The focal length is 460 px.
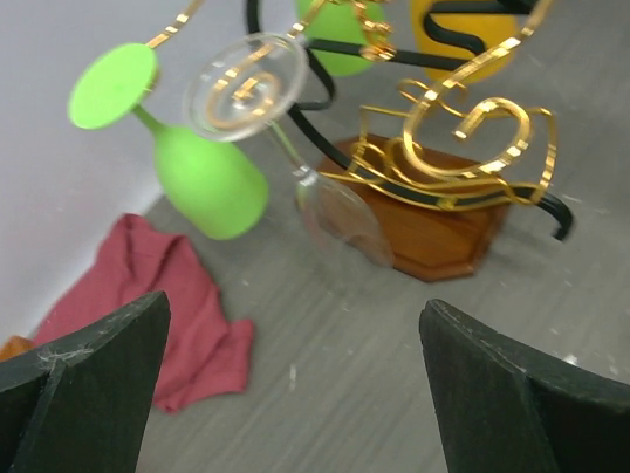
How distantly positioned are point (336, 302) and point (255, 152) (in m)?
0.247

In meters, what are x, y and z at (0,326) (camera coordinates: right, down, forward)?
(-0.409, 0.116, 0.574)

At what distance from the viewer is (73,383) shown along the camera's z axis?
0.277 ft

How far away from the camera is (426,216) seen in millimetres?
455

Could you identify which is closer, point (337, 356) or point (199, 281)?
point (337, 356)

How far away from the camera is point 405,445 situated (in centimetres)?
37.7

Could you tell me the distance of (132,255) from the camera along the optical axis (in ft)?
1.850

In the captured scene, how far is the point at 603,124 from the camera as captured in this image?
0.456m

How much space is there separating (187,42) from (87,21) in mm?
127

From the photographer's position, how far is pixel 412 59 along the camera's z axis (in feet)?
0.987

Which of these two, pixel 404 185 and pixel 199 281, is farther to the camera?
pixel 199 281

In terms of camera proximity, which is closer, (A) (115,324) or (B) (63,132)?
(A) (115,324)

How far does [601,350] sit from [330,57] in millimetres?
353

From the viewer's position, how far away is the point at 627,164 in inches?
16.91

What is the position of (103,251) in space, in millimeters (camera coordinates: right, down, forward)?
(-267, 19, 570)

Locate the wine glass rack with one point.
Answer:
(447, 232)

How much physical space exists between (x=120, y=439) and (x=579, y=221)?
42.7 centimetres

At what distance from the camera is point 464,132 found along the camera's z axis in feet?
0.577
